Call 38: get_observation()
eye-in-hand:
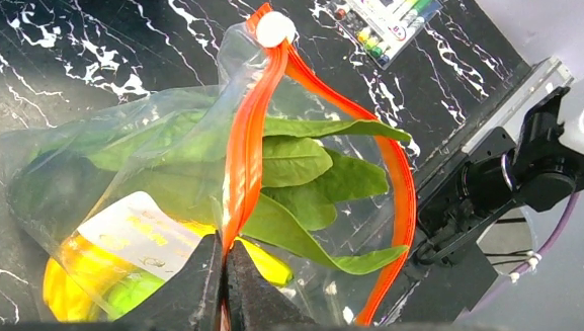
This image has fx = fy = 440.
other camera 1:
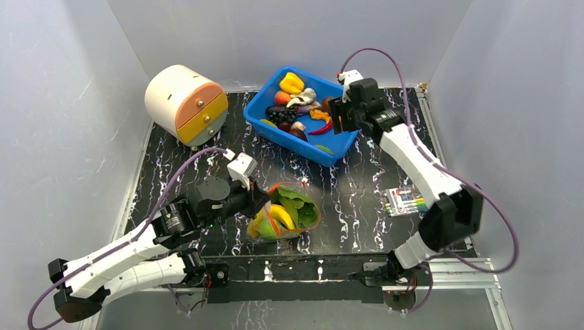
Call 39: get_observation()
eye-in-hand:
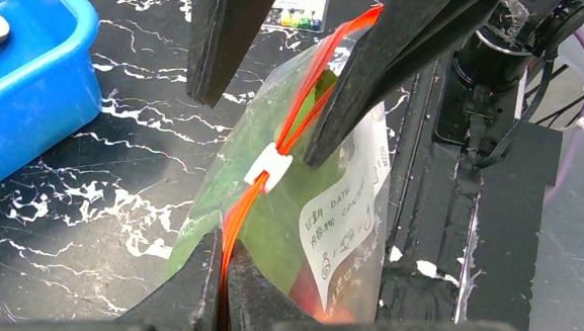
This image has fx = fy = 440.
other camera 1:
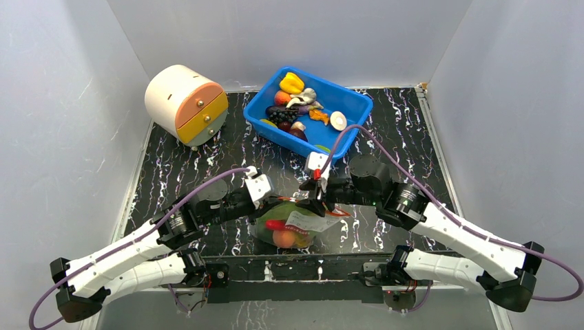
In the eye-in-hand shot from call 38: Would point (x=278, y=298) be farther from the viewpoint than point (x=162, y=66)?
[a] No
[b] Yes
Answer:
[a]
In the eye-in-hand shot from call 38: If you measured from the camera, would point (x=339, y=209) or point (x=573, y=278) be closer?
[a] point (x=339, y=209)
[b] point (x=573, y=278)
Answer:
[a]
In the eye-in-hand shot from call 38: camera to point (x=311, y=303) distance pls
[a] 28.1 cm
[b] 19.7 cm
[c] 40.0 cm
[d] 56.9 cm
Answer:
[c]
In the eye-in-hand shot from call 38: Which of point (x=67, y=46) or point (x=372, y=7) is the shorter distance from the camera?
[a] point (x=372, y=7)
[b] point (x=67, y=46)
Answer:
[b]
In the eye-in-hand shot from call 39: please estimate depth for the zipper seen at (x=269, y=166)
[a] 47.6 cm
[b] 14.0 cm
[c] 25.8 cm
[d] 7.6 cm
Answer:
[b]
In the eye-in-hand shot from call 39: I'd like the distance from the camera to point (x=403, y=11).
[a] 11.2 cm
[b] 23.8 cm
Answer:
[a]
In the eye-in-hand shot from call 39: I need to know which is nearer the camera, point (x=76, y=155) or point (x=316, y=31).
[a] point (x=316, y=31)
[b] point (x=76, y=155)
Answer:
[b]
